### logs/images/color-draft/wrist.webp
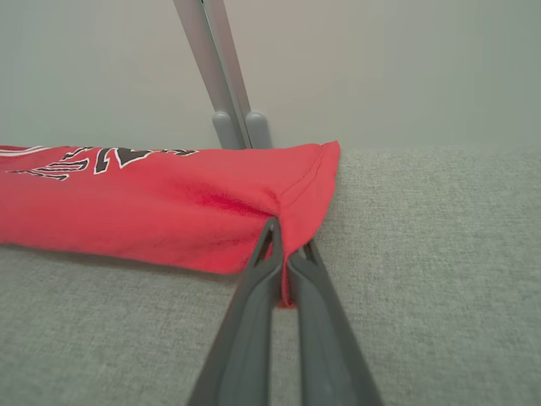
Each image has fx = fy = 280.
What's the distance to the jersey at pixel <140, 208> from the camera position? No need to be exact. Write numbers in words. One hundred fifty-nine millimetres.
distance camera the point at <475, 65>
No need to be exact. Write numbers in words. Four hundred three millimetres.
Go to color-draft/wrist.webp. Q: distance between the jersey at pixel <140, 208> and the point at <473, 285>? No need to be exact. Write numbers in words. One hundred seventy-eight millimetres.
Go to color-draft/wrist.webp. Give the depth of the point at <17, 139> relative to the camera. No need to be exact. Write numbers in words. Six hundred forty-nine millimetres.
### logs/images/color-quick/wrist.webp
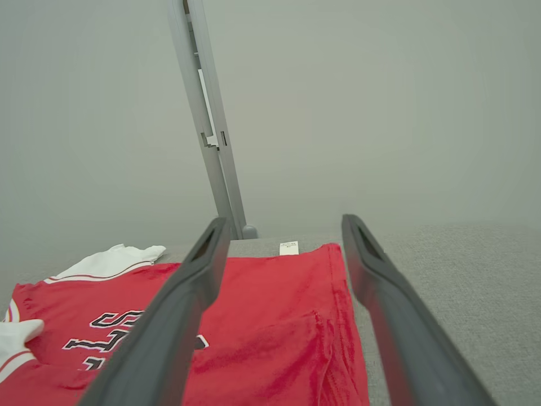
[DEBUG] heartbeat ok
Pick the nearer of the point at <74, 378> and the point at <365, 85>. The point at <74, 378>.
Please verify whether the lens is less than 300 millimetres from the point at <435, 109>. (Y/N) N.
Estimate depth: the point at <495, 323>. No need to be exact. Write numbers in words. Two hundred forty-six millimetres.
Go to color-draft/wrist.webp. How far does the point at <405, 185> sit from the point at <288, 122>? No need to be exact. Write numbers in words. Three hundred sixty-seven millimetres.
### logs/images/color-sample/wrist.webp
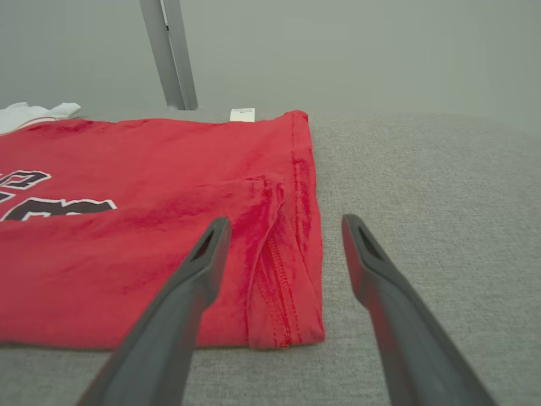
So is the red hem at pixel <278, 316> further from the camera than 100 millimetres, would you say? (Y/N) Y.
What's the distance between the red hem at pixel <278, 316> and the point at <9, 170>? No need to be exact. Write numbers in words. Two hundred sixty-seven millimetres.
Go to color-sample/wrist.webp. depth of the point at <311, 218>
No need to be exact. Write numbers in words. One hundred eighty-seven millimetres.
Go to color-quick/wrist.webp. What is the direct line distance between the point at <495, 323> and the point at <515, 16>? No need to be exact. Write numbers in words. Six hundred sixty-one millimetres.
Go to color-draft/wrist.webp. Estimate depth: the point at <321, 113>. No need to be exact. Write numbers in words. Four hundred ninety-seven millimetres.
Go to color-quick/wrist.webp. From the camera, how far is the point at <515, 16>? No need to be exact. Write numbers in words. Five hundred forty-four millimetres.
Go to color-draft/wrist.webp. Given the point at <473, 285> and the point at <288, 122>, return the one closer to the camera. The point at <473, 285>.
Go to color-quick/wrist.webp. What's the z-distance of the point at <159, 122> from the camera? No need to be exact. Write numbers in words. Six hundred ninety-nine millimetres.
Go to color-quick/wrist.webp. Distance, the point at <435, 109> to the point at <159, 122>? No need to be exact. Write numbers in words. Six hundred sixty-four millimetres.
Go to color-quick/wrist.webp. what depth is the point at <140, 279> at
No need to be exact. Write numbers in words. Three hundred seventy-four millimetres.
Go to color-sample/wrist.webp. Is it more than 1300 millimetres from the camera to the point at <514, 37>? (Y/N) N.
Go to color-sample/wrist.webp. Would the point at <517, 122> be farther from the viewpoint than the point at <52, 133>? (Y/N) Y.
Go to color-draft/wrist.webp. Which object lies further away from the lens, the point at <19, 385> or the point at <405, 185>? The point at <405, 185>.
